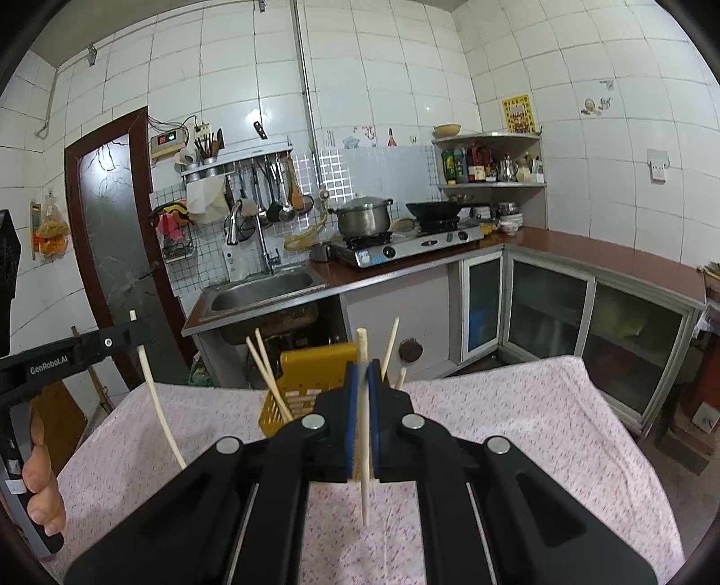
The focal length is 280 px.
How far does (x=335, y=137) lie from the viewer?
1.407 metres

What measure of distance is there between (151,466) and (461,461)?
0.532 metres

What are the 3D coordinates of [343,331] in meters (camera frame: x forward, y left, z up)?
(1.162, 0.076, -0.152)

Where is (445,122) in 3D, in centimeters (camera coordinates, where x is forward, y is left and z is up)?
(163.1, -59.9, 122.8)

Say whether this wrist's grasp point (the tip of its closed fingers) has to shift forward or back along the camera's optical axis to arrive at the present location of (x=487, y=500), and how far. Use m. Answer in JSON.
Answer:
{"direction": "back", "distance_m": 0.075}

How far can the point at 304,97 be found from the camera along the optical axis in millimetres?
1267

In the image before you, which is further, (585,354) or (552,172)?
(552,172)

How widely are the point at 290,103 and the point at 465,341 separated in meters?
1.647

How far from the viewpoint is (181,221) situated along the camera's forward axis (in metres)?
1.138

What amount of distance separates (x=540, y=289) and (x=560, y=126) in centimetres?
107.5

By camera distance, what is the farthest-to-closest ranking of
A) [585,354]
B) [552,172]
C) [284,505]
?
[552,172] → [585,354] → [284,505]

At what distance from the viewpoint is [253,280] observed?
1304mm

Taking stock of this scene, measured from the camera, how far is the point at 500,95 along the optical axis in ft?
4.735

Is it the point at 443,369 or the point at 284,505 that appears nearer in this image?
the point at 284,505

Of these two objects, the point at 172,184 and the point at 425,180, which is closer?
the point at 172,184

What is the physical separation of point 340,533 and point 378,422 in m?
0.281

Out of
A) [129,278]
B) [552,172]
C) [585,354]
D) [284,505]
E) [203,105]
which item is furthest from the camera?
[552,172]

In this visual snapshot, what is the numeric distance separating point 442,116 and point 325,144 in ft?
2.961

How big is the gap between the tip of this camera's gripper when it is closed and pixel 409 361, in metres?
1.282

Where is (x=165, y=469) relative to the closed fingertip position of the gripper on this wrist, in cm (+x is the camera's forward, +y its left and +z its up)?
(18.1, 33.2, -25.9)

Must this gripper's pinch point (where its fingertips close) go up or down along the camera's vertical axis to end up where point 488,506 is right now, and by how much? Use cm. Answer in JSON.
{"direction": "down", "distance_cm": 2.0}

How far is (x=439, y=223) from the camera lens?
1371mm

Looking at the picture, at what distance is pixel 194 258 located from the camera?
1.308m

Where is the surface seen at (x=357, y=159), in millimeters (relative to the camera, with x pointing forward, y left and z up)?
(1499, 18, 797)

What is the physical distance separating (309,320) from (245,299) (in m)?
0.342

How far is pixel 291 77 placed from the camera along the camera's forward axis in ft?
3.922

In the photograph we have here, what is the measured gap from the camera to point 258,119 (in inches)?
48.02
